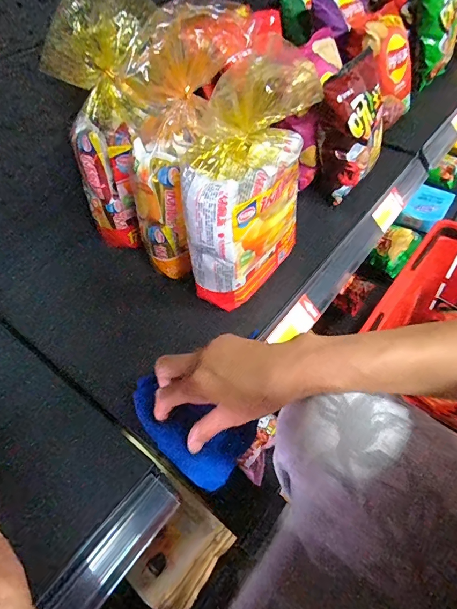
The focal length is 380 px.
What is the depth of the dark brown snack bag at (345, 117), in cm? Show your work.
Endpoints: (346, 63), (345, 197)
True size ~ 21.2 cm
Size in pixels = sqrt((346 - 345)**2 + (197 - 63)**2) = 134 px
Distance from the camera = focal length * true size / size in pixels = 380 * 21.2 / 134 = 60.1 cm
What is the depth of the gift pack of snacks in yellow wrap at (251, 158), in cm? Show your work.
Endpoints: (280, 38), (229, 311)
True size ~ 32.1 cm
Size in pixels = sqrt((280 - 229)**2 + (311 - 38)**2) = 278 px
Distance from the camera = focal length * true size / size in pixels = 380 * 32.1 / 278 = 43.9 cm
